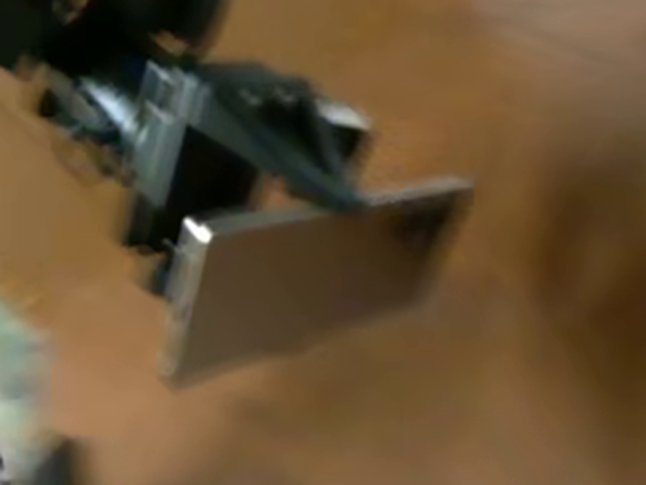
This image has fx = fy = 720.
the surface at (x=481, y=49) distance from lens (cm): 73.2
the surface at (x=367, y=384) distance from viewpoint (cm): 50.4
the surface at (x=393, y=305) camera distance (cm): 37.0
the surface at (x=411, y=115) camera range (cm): 72.5
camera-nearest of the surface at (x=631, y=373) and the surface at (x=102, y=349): surface at (x=631, y=373)
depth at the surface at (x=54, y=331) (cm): 89.9
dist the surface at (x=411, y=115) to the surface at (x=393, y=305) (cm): 39.3
